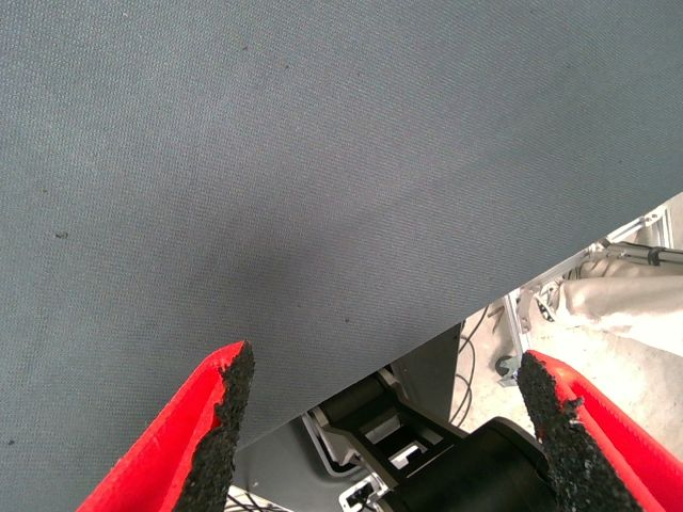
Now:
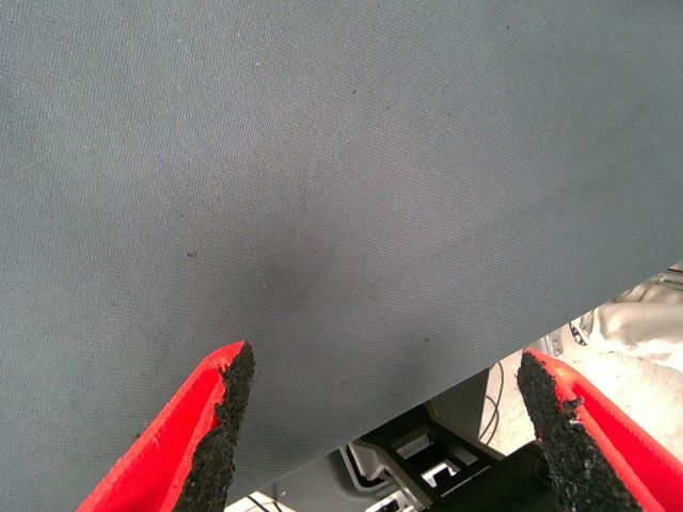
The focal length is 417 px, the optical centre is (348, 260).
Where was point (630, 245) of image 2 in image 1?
[563, 213]
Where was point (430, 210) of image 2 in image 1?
[342, 180]
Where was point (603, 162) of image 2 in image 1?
[532, 126]
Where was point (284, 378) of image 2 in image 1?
[185, 368]
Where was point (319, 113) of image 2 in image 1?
[205, 73]
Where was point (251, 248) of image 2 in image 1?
[134, 226]
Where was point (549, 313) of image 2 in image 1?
[480, 286]
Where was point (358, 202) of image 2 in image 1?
[258, 172]
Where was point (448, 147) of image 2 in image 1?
[359, 110]
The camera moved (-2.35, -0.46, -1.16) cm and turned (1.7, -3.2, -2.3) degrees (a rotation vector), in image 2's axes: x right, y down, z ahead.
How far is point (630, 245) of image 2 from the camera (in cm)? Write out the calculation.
Match in image 1: (563, 213)
Lens distortion: small
Corrected for the turn = (563, 213) rotated by (-1.7, 3.2, 2.3) degrees = (594, 234)
Parallax in x = 594 − 630 = -36 px
Pixels from centre = 594 − 348 = 246 px
Depth = (focal length × move right − pixels from centre × move ahead) / parallax = (417 × (-2.35) − 246 × (-1.16)) / (-36) = (-979.95 − (-285.36)) / (-36) = -694.59 / (-36) = 19.3 cm
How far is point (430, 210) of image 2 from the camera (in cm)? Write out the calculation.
Match in image 1: (342, 180)
Lens distortion: small
Corrected for the turn = (342, 180) rotated by (-1.7, 3.2, 2.3) degrees = (368, 193)
Parallax in x = 368 − 430 = -62 px
Pixels from centre = 368 − 348 = 20 px
Depth = (focal length × move right − pixels from centre × move ahead) / parallax = (417 × (-2.35) − 20 × (-1.16)) / (-62) = (-979.95 − (-23.2)) / (-62) = -956.75 / (-62) = 15.4 cm
